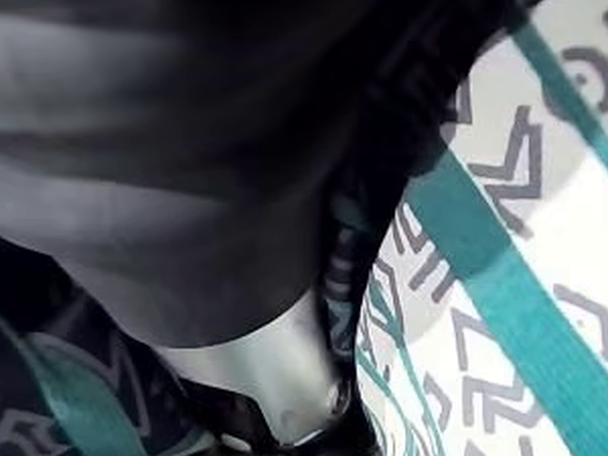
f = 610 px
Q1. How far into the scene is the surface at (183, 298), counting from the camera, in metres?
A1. From where the picture was taken, the surface at (183, 298) is about 0.068 m away.

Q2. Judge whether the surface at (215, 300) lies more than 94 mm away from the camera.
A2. no

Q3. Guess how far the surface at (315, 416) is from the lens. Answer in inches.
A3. Measured from the camera, the surface at (315, 416) is 3.2 in away.

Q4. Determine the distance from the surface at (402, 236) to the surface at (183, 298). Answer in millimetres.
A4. The surface at (402, 236) and the surface at (183, 298) sit about 25 mm from each other.

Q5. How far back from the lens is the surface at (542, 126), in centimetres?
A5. Relative to the camera, the surface at (542, 126) sits at a depth of 4.7 cm.

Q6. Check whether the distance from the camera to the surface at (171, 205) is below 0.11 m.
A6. yes

